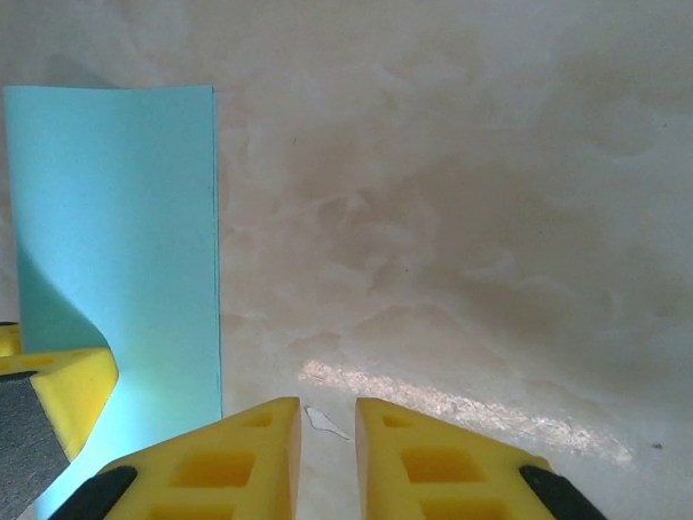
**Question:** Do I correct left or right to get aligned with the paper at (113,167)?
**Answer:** Left

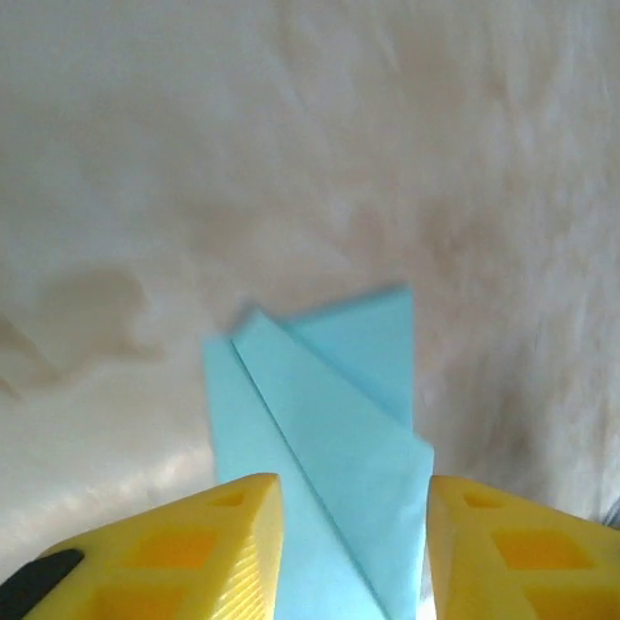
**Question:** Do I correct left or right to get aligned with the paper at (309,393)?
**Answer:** Left

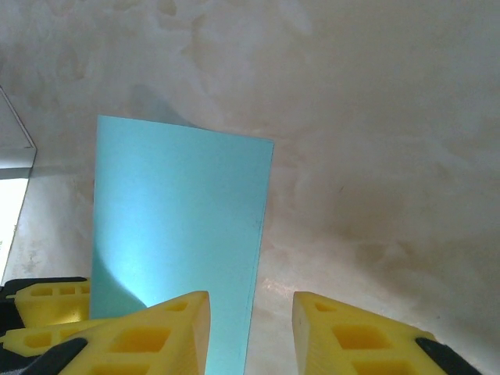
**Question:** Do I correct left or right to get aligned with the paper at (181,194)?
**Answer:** Left

